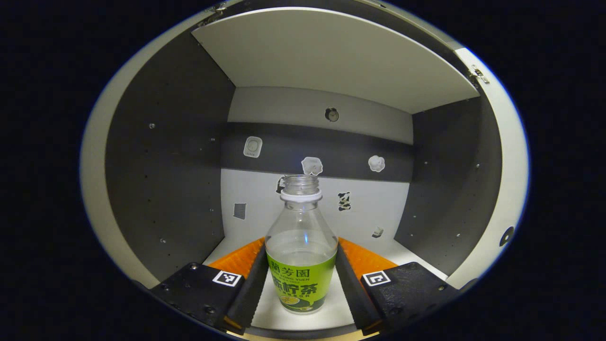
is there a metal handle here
No

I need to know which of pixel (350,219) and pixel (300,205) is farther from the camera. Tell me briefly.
pixel (350,219)

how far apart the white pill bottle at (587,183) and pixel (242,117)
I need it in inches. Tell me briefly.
No white pill bottle in view, so I can't say.

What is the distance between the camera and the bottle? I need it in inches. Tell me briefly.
About 3.8 inches.

